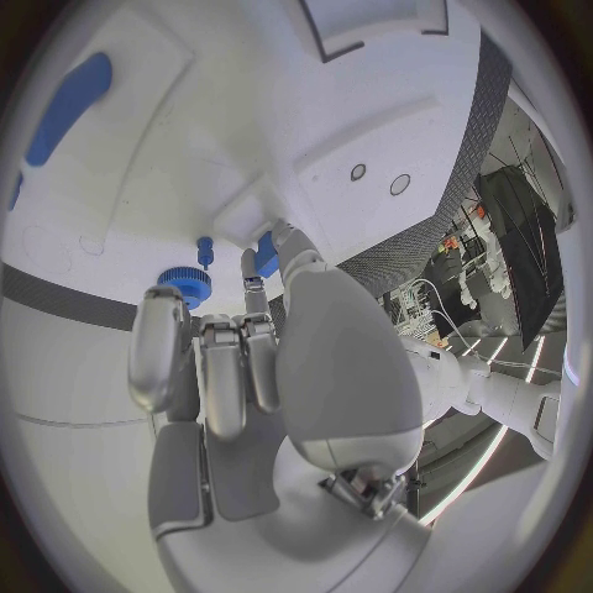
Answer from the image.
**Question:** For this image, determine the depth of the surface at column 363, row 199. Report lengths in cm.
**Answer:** About 13.2 cm.

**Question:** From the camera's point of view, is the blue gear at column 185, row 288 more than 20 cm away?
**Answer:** No.

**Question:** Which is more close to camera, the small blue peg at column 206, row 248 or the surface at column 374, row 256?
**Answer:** The small blue peg at column 206, row 248.

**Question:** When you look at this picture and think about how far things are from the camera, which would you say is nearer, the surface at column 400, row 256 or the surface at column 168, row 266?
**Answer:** The surface at column 168, row 266.

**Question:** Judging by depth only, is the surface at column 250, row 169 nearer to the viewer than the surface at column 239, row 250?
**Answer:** Yes.

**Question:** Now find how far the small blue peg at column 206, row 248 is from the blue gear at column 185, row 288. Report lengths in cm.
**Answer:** About 5.4 cm.

